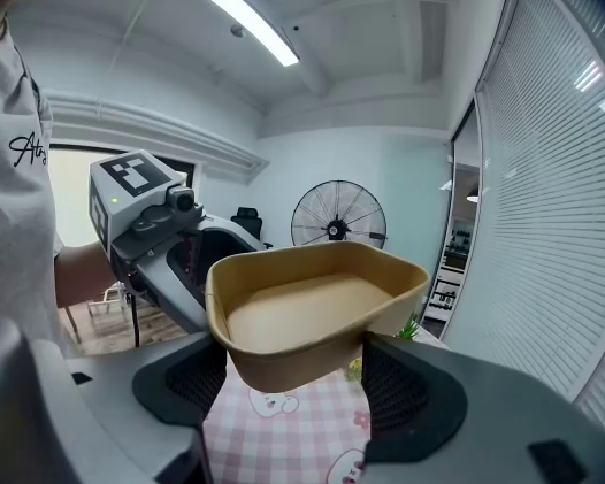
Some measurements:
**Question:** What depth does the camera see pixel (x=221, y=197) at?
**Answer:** about 2.80 meters

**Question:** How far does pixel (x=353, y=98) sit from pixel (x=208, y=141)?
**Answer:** about 2.25 meters

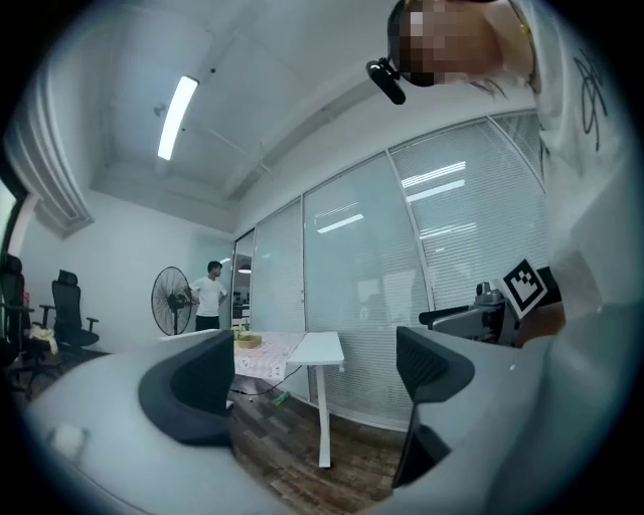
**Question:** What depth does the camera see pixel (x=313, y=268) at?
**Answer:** about 1.52 meters

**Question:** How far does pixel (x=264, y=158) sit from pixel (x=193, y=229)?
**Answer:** about 1.92 meters

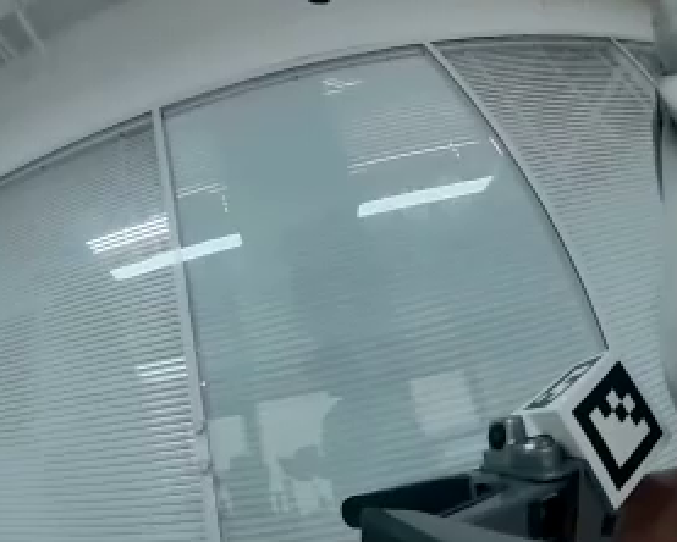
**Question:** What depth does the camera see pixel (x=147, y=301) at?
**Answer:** about 0.95 meters

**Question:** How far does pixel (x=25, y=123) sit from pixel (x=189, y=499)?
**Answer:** about 1.83 meters

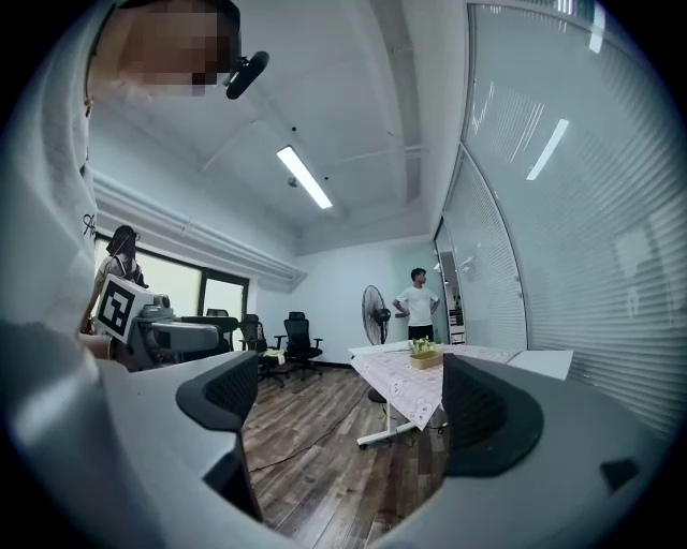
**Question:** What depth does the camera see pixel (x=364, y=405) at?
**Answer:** about 1.56 meters

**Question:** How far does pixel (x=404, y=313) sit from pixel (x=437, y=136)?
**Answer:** about 2.57 meters

